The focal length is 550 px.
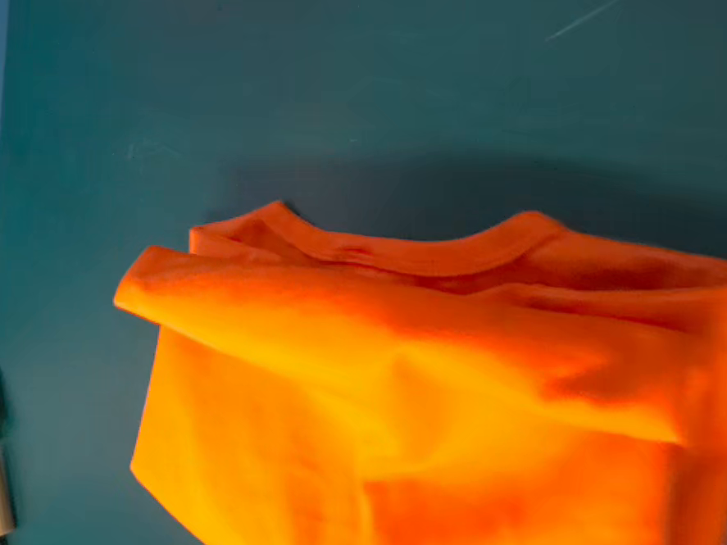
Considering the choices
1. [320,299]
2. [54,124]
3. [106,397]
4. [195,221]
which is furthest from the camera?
[54,124]

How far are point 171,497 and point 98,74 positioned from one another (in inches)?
12.33

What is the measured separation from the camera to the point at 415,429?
19.1 centimetres

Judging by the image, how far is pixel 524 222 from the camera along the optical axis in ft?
0.715

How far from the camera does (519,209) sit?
22.3 centimetres

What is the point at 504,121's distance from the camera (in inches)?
8.92

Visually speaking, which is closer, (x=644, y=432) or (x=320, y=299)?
(x=644, y=432)

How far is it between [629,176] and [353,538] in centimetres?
15.7

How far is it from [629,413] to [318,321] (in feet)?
0.314

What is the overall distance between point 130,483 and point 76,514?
105mm

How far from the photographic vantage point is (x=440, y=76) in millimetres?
243

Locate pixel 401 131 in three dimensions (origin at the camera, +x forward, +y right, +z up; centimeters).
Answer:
(25.4, 1.5, 5.8)

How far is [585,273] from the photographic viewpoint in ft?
0.652

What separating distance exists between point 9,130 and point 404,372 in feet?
1.751

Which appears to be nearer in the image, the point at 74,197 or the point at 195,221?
the point at 195,221

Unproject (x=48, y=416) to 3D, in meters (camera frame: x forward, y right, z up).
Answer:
(0.478, -0.297, -0.127)

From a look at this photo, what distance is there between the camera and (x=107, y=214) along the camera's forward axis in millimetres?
407

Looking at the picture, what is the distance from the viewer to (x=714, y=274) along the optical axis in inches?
7.01

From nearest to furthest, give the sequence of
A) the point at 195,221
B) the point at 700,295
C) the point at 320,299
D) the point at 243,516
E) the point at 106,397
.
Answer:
the point at 700,295 < the point at 320,299 < the point at 243,516 < the point at 195,221 < the point at 106,397

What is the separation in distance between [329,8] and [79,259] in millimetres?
295

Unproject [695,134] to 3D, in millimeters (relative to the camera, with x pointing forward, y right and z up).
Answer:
(191, 103, 40)

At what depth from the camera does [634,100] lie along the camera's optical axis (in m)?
0.201

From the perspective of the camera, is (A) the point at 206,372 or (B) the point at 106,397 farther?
(B) the point at 106,397
